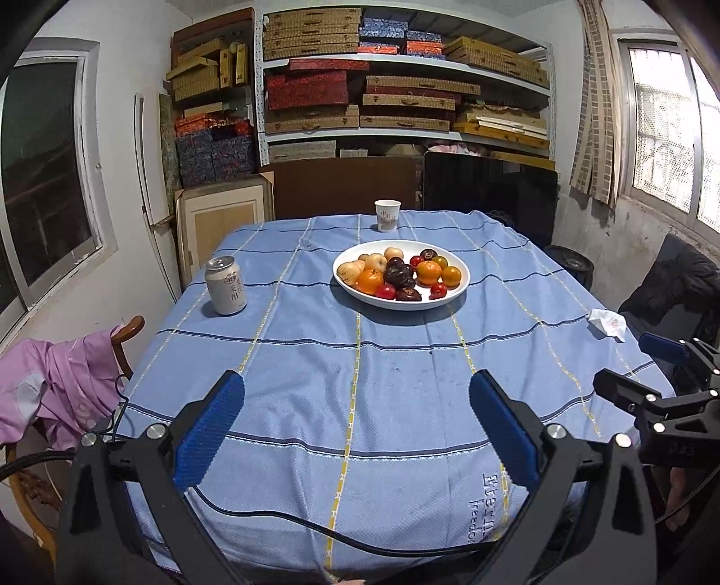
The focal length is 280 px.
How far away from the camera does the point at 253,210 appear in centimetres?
145.6

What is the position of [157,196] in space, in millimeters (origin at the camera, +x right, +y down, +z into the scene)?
(-1190, -600, 1269)

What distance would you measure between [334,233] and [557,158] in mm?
1809

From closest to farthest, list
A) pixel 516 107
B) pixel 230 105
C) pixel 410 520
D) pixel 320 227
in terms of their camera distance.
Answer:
pixel 410 520
pixel 320 227
pixel 516 107
pixel 230 105

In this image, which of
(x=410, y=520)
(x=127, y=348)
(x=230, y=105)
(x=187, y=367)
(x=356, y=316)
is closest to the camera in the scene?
(x=410, y=520)

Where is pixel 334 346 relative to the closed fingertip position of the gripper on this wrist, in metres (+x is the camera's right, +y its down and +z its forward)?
(-0.031, 0.036, 0.256)

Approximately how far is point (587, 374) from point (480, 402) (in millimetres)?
358

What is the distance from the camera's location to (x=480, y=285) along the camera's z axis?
51.1cm

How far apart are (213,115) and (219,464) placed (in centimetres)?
195.9

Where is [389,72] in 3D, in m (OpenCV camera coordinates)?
(0.208, -1.417, 1.313)

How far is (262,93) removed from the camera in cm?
119.0

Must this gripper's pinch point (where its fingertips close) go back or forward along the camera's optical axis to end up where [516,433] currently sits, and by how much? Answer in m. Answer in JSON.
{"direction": "back", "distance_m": 0.064}

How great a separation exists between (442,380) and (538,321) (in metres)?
0.23

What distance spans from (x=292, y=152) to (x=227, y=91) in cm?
67.0

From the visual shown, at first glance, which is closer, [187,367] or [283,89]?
[187,367]

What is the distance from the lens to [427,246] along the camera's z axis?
23.59 inches

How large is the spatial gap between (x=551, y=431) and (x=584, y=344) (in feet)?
1.43

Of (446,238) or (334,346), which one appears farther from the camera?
(446,238)

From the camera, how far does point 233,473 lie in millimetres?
216

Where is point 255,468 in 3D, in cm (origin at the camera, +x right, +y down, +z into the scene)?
(-10.0, 17.0, 22.4)

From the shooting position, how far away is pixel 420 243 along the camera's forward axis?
60.6cm

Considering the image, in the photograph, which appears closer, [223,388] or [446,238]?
[223,388]

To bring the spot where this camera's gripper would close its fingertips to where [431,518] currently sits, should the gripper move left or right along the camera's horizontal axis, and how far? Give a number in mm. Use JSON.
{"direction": "right", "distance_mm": 66}

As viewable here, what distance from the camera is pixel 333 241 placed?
2.352 ft

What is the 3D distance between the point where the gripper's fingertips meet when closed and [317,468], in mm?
168

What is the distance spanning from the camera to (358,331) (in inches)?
16.16

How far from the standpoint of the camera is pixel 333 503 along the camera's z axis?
0.20 m
